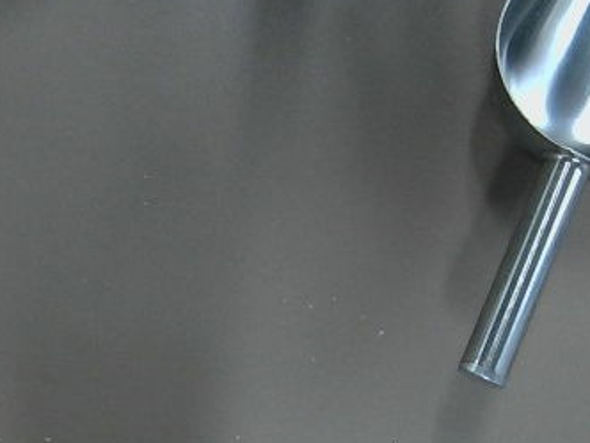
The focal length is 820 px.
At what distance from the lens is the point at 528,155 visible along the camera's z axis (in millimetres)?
376

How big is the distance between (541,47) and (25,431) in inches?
10.89

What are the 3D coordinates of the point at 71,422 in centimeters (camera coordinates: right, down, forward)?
(-10.0, 9.0, 35.9)

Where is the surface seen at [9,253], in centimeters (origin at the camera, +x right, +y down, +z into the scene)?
(-12.8, 1.4, 36.7)

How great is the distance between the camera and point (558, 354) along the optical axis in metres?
0.364

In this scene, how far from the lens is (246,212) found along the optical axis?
1.212 ft

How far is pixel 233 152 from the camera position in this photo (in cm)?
37.2

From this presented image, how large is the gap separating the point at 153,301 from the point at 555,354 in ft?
0.592

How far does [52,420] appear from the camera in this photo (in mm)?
359

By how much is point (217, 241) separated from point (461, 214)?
0.109 meters

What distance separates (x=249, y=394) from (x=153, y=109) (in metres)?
0.135

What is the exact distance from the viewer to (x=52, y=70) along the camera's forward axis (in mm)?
376

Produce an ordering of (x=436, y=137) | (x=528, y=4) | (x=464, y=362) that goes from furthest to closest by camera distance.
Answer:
(x=436, y=137) → (x=528, y=4) → (x=464, y=362)

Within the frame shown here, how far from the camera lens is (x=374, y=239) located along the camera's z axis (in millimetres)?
369

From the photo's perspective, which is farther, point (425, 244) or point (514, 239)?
point (425, 244)

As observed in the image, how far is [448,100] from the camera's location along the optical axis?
0.376 metres

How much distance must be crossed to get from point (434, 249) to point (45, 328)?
0.178 m

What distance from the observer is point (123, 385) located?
0.361 meters

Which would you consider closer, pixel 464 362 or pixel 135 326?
pixel 464 362

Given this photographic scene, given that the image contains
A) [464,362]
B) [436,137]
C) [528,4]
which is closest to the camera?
[464,362]

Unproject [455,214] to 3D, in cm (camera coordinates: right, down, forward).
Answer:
(7.2, -0.3, 37.0)

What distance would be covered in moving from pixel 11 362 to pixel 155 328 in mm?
66

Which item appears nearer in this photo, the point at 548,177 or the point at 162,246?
the point at 548,177
